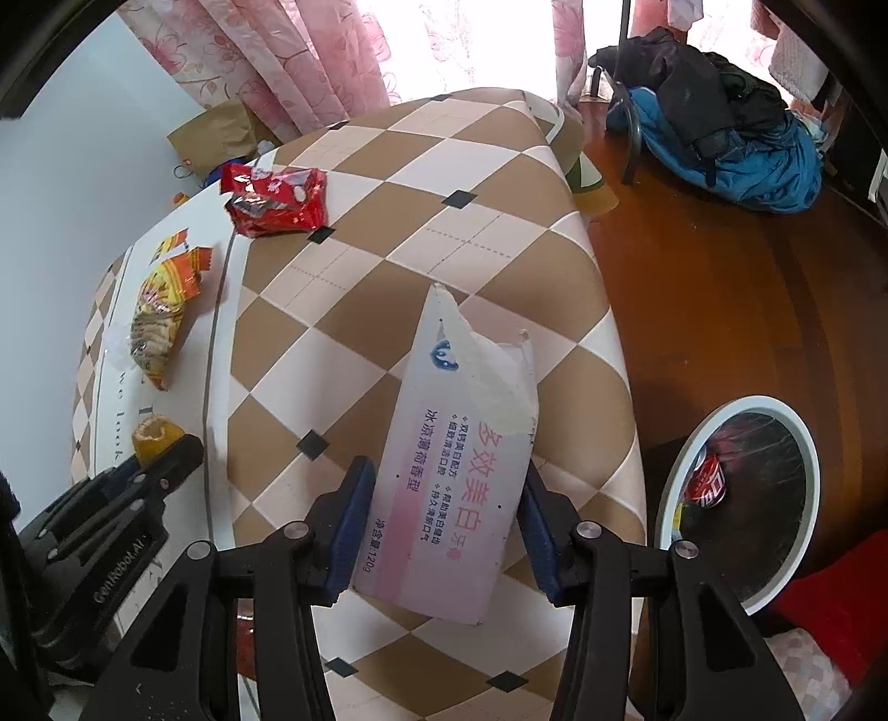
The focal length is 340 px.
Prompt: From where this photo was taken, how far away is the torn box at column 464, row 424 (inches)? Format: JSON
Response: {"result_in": 3.9}

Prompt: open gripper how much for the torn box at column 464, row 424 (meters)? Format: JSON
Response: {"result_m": 0.043}

